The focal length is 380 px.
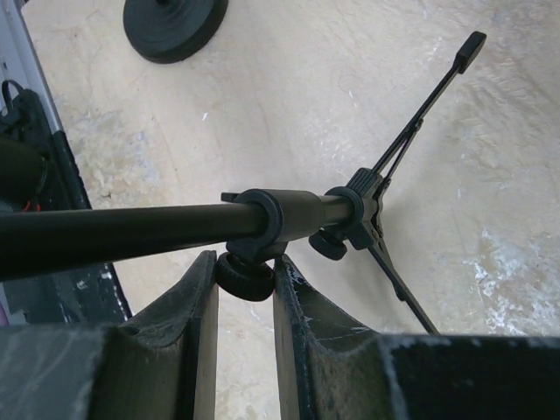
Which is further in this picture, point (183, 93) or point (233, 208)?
point (183, 93)

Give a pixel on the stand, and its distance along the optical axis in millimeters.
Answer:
(135, 226), 74 millimeters

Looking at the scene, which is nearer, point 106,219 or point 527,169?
point 106,219

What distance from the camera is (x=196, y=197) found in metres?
0.318

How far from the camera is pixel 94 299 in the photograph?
1.086ft

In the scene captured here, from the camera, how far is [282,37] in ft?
1.031

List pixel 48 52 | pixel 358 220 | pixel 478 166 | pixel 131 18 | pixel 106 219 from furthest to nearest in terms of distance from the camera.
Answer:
pixel 48 52 → pixel 131 18 → pixel 478 166 → pixel 358 220 → pixel 106 219

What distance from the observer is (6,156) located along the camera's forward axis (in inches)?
12.65

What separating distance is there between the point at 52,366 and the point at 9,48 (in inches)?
21.19

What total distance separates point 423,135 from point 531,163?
0.065 meters

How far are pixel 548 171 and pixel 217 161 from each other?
8.97 inches

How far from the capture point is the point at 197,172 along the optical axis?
0.321 m

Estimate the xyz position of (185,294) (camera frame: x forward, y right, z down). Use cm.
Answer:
(9.6, -2.4, 2.2)

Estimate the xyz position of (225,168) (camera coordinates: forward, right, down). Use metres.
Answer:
(0.312, -0.046, -0.034)

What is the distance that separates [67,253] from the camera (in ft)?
0.204

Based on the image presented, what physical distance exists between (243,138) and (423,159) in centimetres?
13.7

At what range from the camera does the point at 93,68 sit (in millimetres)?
381

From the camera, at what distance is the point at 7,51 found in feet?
1.400
